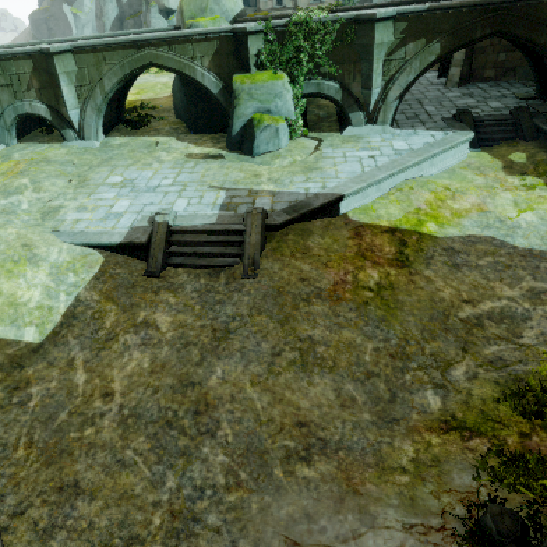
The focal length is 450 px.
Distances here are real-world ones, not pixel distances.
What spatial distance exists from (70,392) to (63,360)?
3.51ft

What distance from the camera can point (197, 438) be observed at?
9217 mm

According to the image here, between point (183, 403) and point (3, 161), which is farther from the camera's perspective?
point (3, 161)

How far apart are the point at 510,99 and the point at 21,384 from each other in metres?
24.6

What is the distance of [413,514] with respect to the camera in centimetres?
788

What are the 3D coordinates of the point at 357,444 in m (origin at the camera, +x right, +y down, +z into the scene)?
(1.52, 3.21, 9.40)

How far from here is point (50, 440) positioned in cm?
894

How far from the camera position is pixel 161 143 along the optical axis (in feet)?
69.2

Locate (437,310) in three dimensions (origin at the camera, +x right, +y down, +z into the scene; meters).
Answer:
(4.12, 0.86, 12.54)

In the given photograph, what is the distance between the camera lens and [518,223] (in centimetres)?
1567

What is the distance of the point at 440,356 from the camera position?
37.6 ft

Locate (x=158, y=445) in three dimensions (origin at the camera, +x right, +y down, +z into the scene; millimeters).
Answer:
(-2323, 3342, 9021)

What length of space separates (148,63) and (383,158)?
445 inches

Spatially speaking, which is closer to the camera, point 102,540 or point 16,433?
point 102,540

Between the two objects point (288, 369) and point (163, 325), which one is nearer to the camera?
point (288, 369)

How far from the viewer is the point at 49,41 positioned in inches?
857

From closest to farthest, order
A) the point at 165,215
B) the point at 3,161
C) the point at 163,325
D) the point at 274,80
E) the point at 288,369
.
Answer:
the point at 288,369
the point at 163,325
the point at 165,215
the point at 274,80
the point at 3,161

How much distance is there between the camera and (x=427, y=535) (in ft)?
24.6

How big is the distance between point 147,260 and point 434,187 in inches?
430

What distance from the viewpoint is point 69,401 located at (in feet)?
31.8

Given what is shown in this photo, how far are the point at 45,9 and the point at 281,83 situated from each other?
2349 inches

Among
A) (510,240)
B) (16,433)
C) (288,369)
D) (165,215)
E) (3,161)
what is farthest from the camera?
(3,161)

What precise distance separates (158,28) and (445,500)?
74.3 ft
